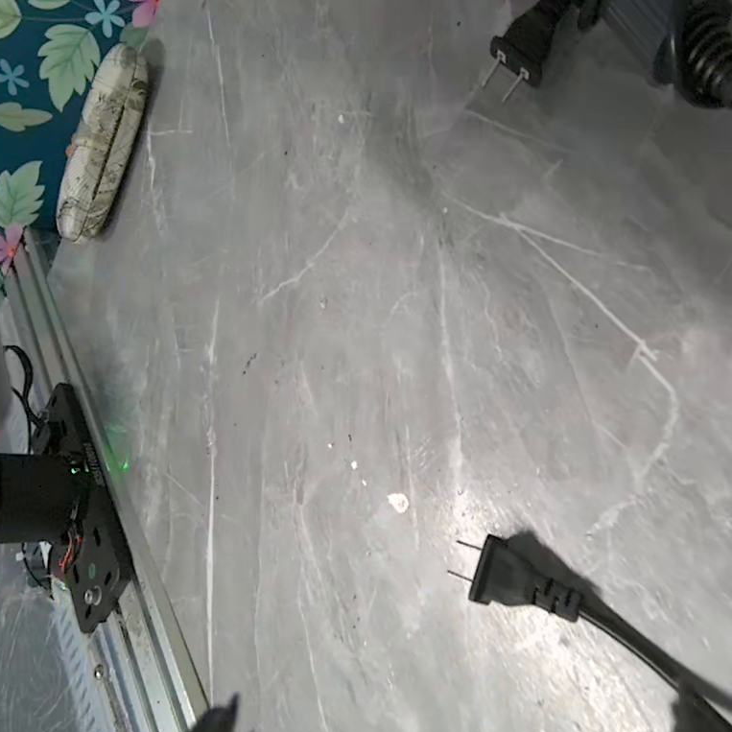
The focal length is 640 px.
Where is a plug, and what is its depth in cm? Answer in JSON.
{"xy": [507, 585], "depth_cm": 27.6}
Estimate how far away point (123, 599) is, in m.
0.475
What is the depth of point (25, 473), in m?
0.484
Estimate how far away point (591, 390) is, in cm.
26.5
